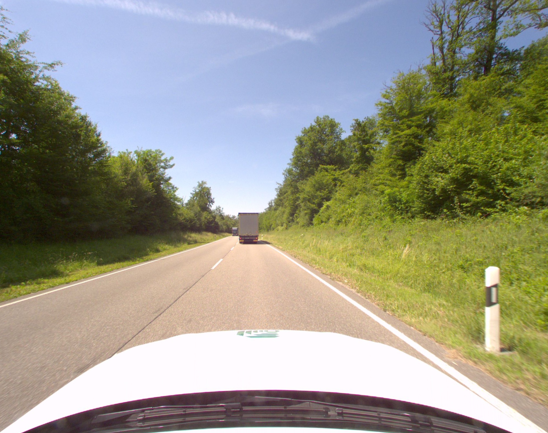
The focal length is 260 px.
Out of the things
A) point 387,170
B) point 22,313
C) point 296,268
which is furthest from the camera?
point 387,170

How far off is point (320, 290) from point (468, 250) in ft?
18.1

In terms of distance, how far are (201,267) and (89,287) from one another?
4.54m

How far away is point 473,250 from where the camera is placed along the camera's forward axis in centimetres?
905

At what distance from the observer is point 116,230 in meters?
23.3

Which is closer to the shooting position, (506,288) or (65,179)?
(506,288)

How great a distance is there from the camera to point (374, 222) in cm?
2188

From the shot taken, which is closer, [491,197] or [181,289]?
[181,289]

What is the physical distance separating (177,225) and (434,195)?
4307 centimetres

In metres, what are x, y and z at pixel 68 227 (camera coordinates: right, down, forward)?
(-13.17, 0.67, 15.78)

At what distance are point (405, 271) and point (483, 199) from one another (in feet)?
21.3

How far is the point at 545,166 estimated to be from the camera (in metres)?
9.18

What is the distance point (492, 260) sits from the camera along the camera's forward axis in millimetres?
7378

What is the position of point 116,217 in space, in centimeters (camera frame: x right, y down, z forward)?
(-1398, 8, 2217)

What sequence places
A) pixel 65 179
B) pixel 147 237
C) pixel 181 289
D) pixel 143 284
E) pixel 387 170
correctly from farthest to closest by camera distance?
pixel 147 237
pixel 387 170
pixel 65 179
pixel 143 284
pixel 181 289

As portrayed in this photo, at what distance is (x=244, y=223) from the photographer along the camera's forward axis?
3236 centimetres

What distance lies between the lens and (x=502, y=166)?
1118 centimetres

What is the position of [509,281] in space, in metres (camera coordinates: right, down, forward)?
(5.26, 1.46, 6.26)

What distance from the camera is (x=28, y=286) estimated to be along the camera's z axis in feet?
24.7

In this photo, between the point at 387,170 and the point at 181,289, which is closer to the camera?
the point at 181,289

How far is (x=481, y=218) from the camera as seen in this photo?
1187cm

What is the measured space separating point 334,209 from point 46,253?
2733cm

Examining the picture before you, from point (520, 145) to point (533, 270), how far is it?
23.8 feet
